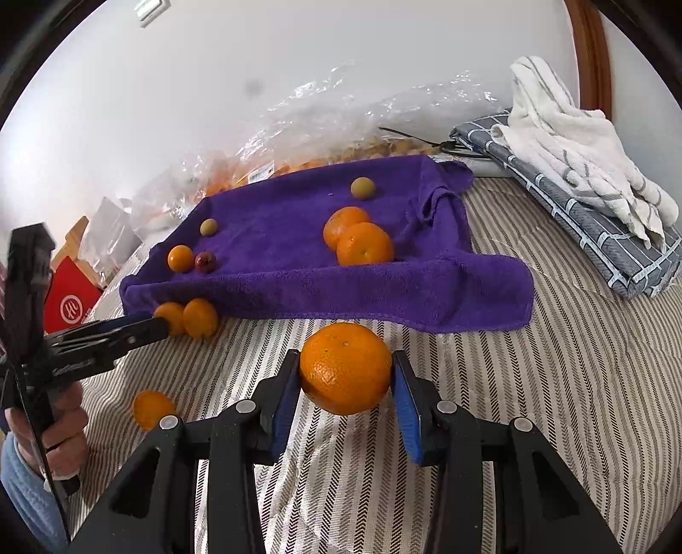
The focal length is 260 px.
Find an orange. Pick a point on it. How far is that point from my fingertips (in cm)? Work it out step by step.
Where the fingertips would meet: at (347, 362), depth: about 12.9 cm
Orange: at (344, 360), depth: about 10.1 cm
Forward = object depth - fingertip depth = 10.1 - 12.9 = -2.8 cm
Right of the fingertips: about -0.1 cm
Down from the fingertips: about -0.9 cm
Distance = sqrt(forward^2 + right^2 + down^2) = sqrt((-2.8)^2 + (-0.1)^2 + (-0.9)^2) = 2.9 cm
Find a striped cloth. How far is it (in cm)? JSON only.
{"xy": [564, 373], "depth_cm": 10.6}
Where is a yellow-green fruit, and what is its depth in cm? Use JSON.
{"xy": [363, 187], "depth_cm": 27.3}
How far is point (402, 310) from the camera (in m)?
0.157
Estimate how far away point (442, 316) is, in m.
0.147
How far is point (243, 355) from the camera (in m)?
0.174
